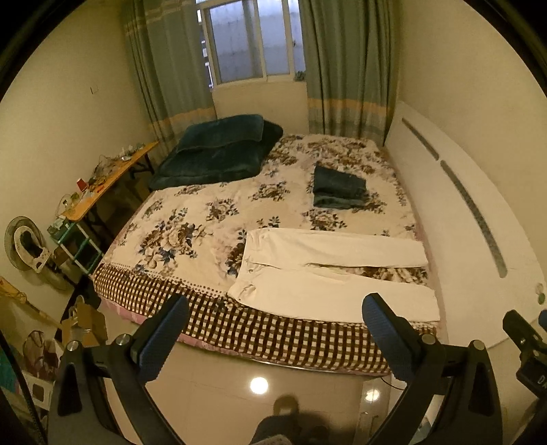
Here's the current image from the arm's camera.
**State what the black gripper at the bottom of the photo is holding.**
The gripper is open and isn't holding anything.

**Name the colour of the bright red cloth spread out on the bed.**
The spread-out cloth is white, not red.

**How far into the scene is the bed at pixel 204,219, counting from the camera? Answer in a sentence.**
It's 1.21 metres away.

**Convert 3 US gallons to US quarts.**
12 US quarts

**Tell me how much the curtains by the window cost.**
I can't tell what the curtains cost from a photo.

